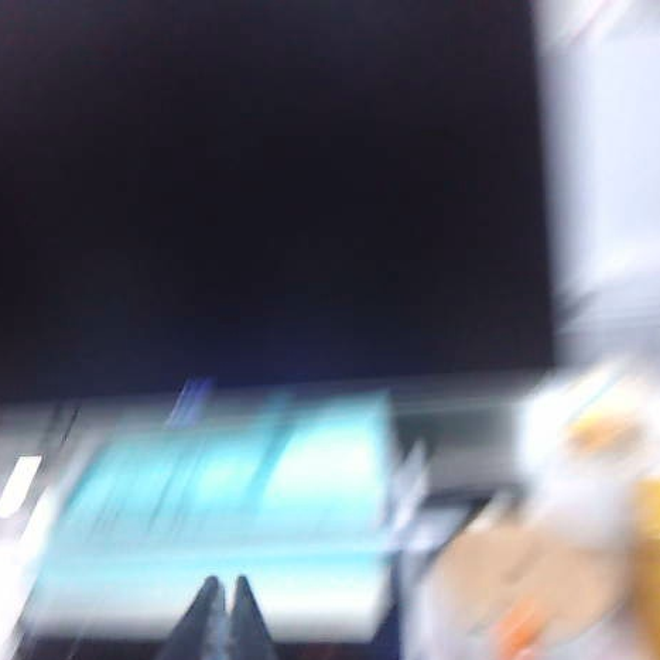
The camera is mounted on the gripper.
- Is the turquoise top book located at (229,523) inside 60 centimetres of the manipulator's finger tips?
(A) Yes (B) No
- (A) Yes
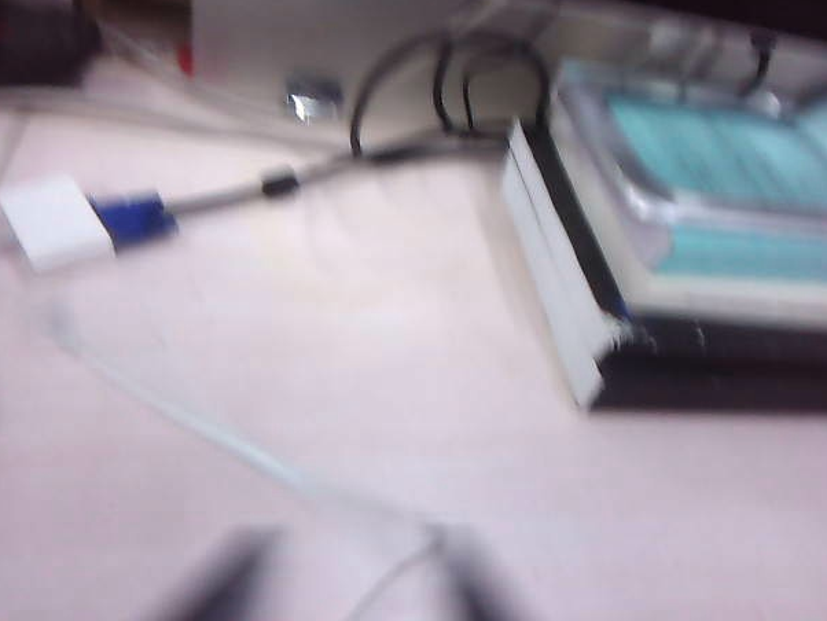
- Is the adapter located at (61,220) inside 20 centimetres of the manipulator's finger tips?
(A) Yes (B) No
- (B) No
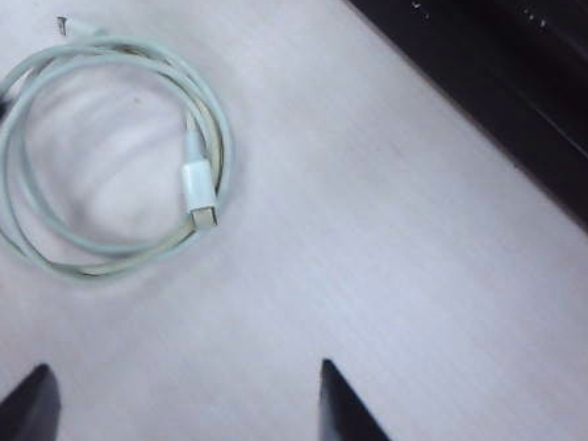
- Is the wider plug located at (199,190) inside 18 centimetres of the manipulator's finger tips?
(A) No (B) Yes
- (B) Yes
